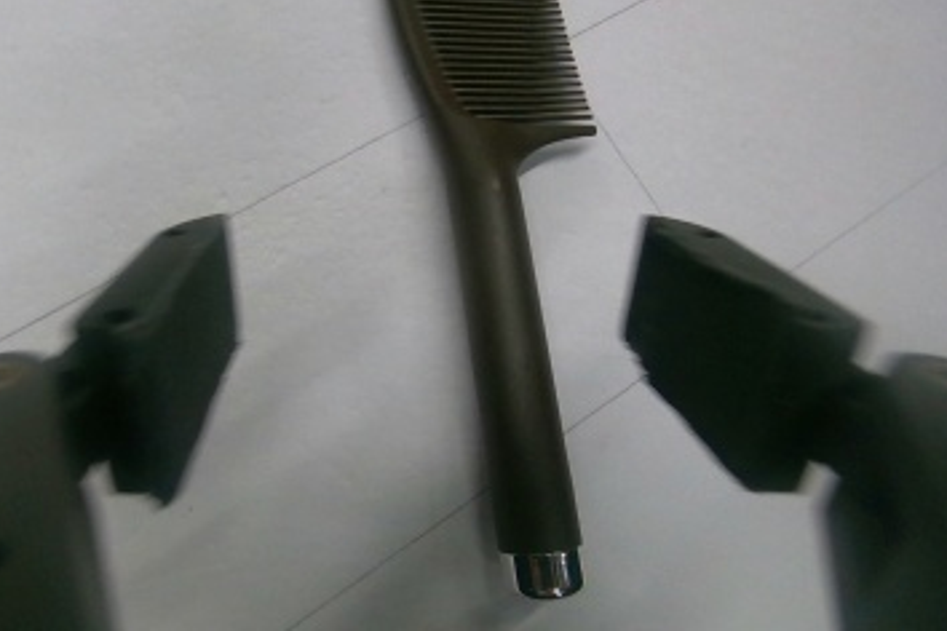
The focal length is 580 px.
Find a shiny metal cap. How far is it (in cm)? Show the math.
Location: (547, 573)
Edges: (515, 577), (582, 573)
Span in the image = √((582 - 515)² + (577 - 573)²) = 67 px
Actual span ≈ 1.5 cm
Depth = focal length × actual span / span in the image = 580 × 1.5 / 67 = 13.0 cm
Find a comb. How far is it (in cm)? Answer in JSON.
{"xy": [485, 36], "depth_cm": 16.4}
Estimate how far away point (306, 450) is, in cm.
14.1
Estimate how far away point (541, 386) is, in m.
0.14
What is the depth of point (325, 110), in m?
0.16
